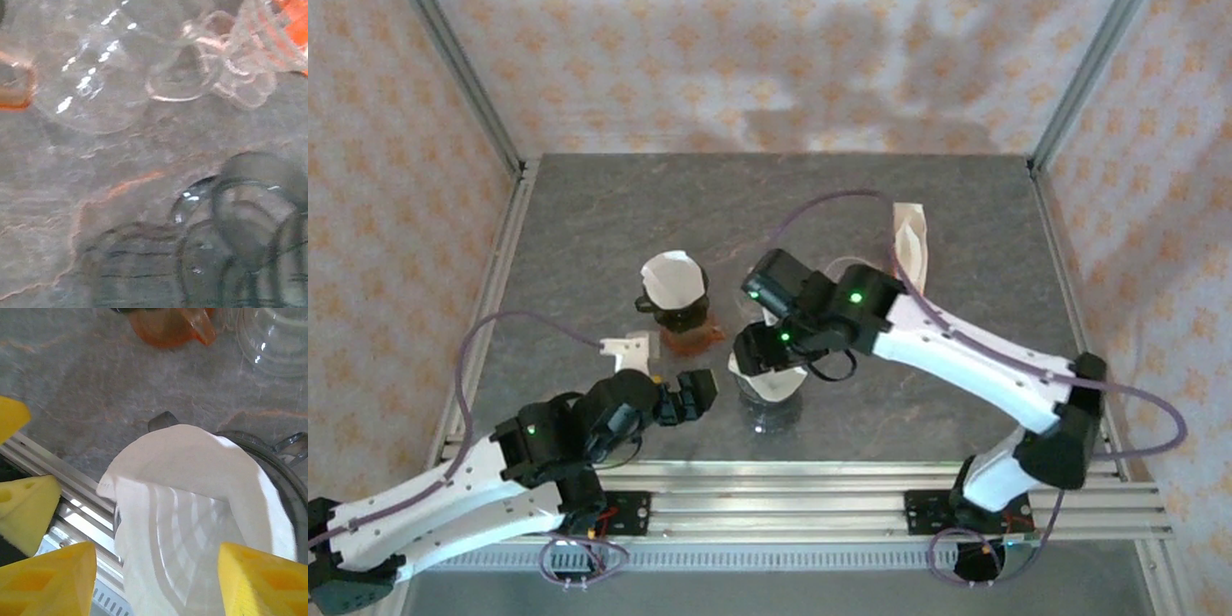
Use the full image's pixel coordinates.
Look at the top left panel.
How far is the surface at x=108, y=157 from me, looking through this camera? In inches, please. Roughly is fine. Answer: around 13 inches
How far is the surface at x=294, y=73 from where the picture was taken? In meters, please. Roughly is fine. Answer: around 0.51 meters
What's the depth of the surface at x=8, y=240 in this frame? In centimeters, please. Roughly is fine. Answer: around 25 centimeters
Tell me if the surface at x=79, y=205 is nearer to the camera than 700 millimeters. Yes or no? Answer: yes
